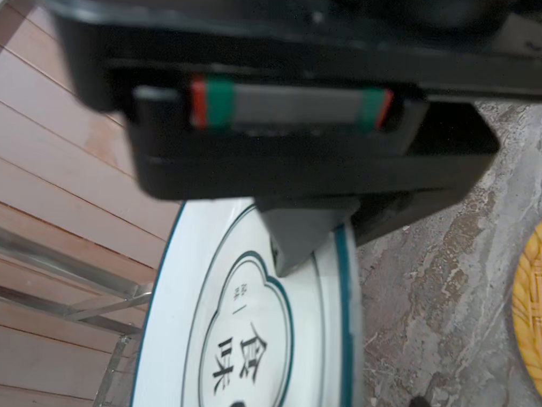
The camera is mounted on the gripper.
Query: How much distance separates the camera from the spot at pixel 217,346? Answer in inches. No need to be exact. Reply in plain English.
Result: In camera coordinates, the spot at pixel 217,346 has a depth of 7 in.
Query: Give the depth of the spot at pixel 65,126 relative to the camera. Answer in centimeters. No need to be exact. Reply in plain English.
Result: The estimated depth of the spot at pixel 65,126 from the camera is 62 cm.
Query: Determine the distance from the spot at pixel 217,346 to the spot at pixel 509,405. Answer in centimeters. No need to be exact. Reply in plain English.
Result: Taking depth into account, the spot at pixel 217,346 and the spot at pixel 509,405 are 19 cm apart.
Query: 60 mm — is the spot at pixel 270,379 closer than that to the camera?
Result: No.
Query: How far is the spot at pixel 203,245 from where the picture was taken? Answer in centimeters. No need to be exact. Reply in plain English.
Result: The spot at pixel 203,245 lies at roughly 21 cm from the camera.
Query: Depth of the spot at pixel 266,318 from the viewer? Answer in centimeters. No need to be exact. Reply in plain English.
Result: From the lens, the spot at pixel 266,318 is about 14 cm away.
